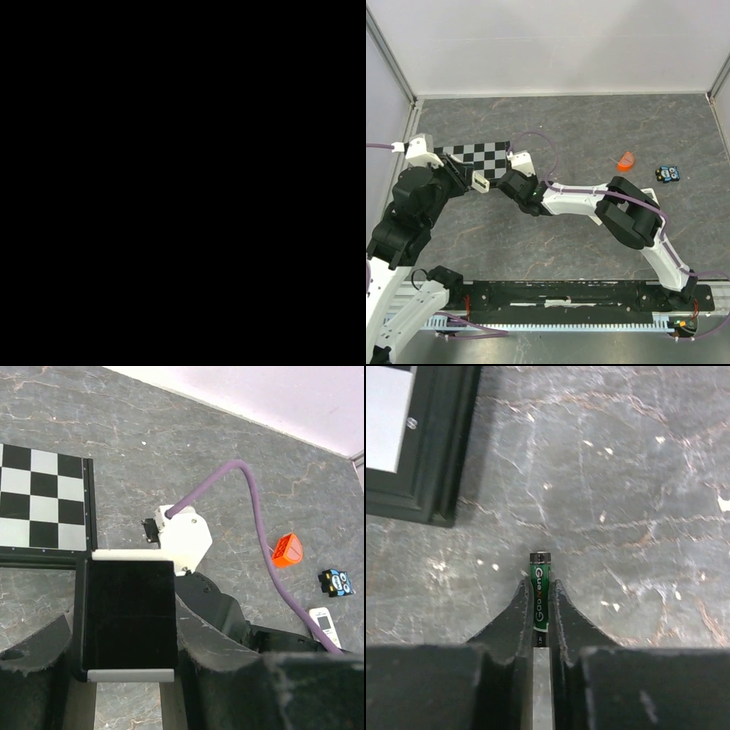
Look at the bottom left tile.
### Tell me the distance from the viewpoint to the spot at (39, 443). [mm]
464 millimetres

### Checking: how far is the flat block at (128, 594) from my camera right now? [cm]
7.7 centimetres

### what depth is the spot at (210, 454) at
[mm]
659 millimetres

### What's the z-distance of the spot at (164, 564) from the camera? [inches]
3.2 inches

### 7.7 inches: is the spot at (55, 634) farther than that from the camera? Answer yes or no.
No

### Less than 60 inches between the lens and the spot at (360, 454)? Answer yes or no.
Yes

